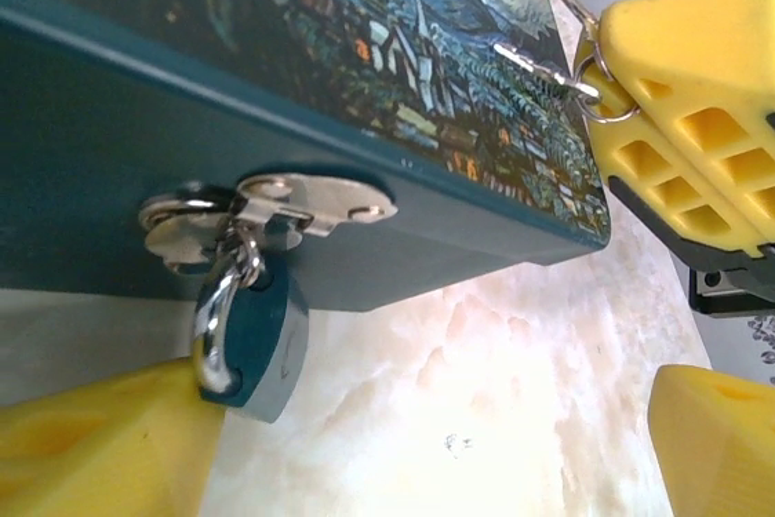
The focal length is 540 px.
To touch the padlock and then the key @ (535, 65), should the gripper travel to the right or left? Right
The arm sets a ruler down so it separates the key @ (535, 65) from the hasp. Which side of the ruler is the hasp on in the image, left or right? Left
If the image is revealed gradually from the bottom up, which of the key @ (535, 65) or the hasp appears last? The key
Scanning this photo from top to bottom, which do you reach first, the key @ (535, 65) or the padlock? The key
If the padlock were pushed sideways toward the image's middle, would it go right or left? Right
